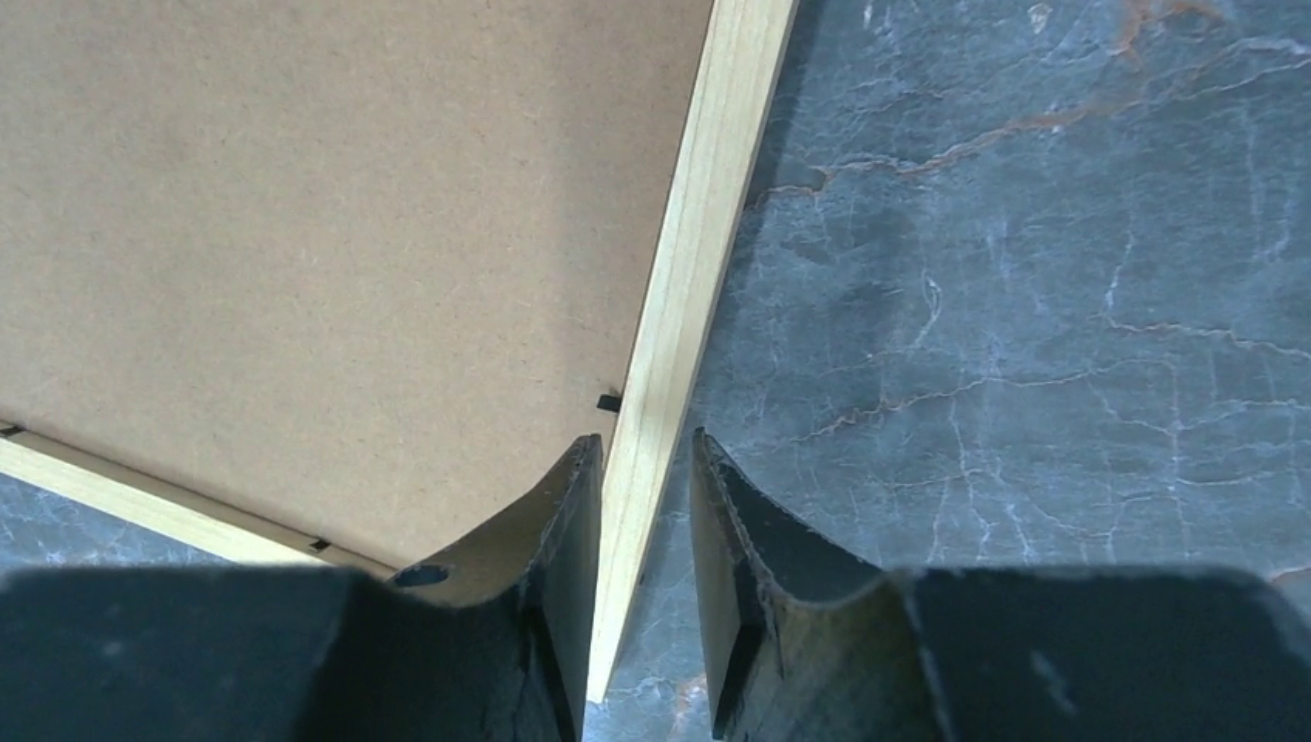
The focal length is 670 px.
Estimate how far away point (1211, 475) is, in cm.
15.5
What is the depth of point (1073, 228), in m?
0.145
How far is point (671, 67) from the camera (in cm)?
14.9
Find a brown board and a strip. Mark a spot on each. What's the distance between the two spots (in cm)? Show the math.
Brown board: pixel (334, 192), depth ≈ 17.7 cm
Strip: pixel (721, 146), depth ≈ 14.7 cm
Difference across the image ≈ 10.0 cm
Depth difference = 17.7 - 14.7 = 3.0 cm
Total distance = sqrt(difference across the image^2 + depth difference^2) = sqrt(10.0^2 + 3.0^2) = 10.4 cm
